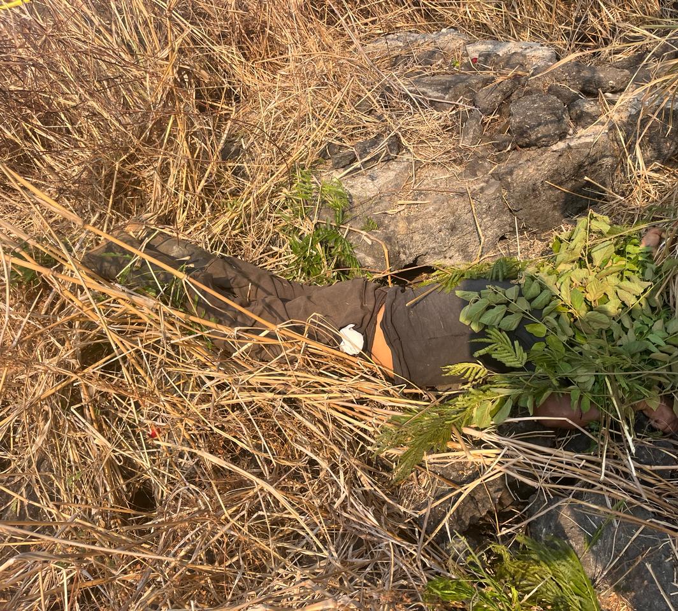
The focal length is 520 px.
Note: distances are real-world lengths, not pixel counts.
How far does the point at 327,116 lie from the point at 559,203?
5.01 ft

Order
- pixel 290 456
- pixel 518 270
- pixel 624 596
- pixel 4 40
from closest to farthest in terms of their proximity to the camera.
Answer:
pixel 624 596 → pixel 290 456 → pixel 518 270 → pixel 4 40

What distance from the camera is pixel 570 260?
91.9 inches

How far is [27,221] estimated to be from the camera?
2.62 m

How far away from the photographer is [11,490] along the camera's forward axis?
203 cm

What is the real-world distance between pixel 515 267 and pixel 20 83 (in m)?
2.95

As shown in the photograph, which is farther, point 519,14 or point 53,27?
point 519,14

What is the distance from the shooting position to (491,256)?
2.99 metres

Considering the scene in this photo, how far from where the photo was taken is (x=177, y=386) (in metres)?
2.20

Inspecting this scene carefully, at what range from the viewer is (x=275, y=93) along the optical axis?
3.54 m

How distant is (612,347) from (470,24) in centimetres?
323

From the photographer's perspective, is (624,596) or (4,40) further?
(4,40)

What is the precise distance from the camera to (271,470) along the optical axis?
2148 millimetres

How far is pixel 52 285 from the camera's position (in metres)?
2.09

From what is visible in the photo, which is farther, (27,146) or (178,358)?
(27,146)

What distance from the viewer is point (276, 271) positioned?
300 centimetres

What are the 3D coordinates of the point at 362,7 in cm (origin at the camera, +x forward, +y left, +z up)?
(411, -18, 235)

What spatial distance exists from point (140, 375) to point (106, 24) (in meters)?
2.36

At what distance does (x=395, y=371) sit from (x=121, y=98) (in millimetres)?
2278

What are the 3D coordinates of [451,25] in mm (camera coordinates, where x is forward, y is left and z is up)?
(4207, -908, 2266)

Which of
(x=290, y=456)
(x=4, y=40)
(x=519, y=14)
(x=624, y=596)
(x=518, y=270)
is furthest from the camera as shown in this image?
(x=519, y=14)

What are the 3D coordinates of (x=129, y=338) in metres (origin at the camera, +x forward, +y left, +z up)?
(2.14, 0.86, -0.14)

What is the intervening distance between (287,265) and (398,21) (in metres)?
2.55
